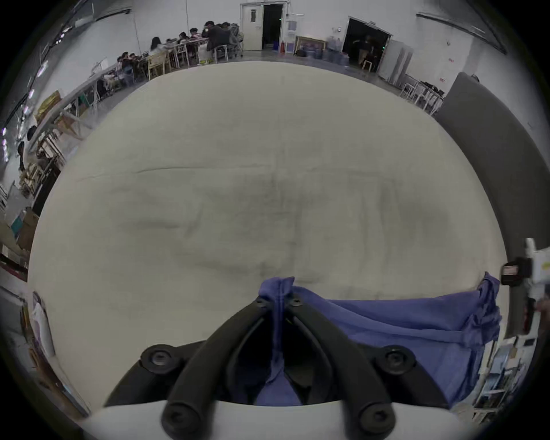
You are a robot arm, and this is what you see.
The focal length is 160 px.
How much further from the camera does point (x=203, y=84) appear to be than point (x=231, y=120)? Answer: Approx. 13.2 cm.
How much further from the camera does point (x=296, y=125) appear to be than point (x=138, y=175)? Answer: Approx. 7.8 cm.
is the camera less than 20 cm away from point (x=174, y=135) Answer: No.
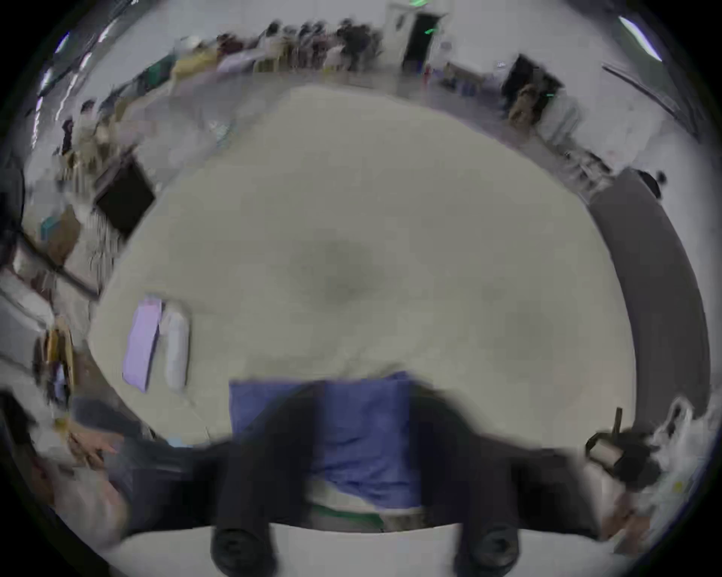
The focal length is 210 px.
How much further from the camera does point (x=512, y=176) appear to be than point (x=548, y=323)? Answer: Approx. 30.8 cm.
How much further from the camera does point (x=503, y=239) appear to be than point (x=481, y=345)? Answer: Approx. 13.5 cm.
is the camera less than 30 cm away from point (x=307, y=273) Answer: No.
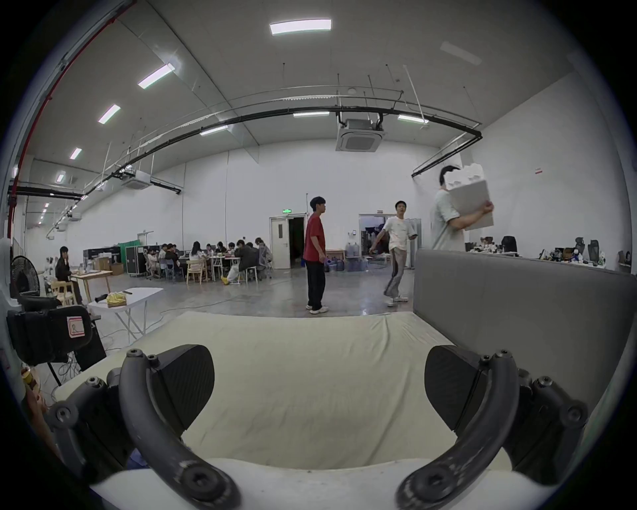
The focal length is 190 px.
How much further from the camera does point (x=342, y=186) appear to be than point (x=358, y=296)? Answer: Approx. 328.3 cm.
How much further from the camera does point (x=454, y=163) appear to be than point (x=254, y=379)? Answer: Approx. 525.0 cm.
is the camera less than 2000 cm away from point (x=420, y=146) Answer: Yes.
